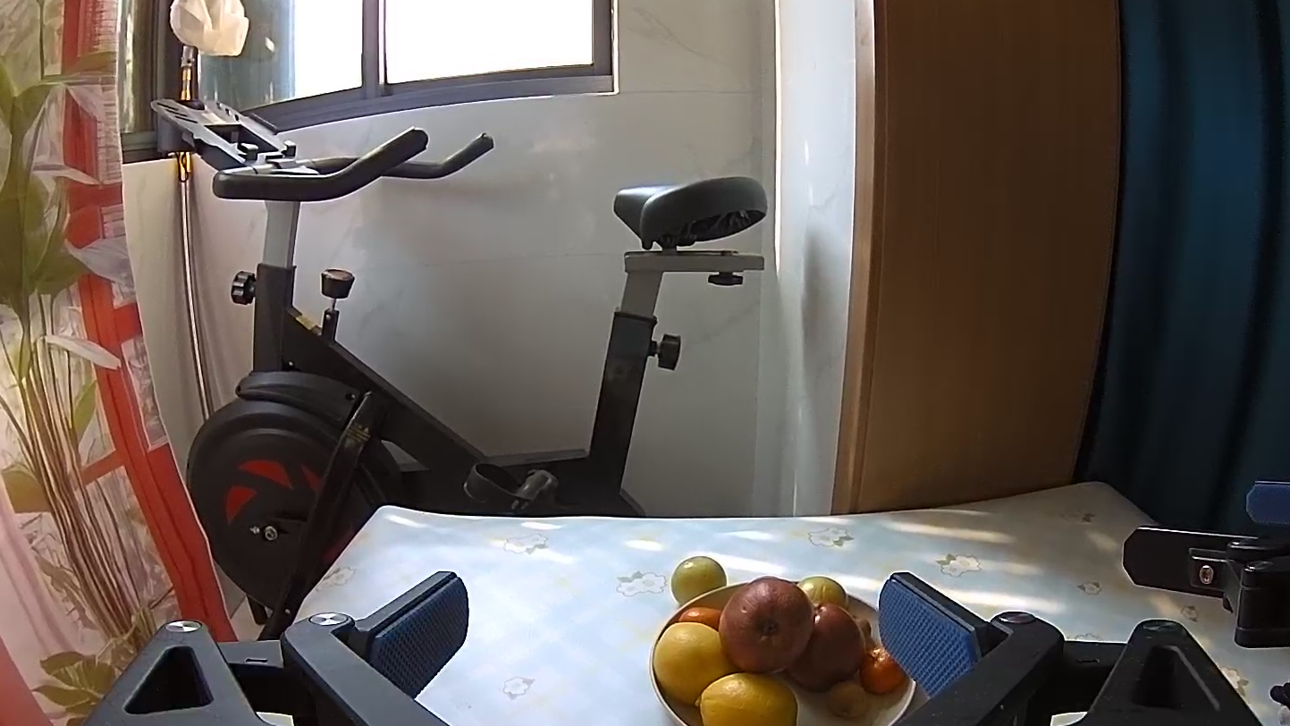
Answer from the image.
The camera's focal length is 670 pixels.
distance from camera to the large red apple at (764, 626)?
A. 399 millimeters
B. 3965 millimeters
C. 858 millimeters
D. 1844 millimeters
A
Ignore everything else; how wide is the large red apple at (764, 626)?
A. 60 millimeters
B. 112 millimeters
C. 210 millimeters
A
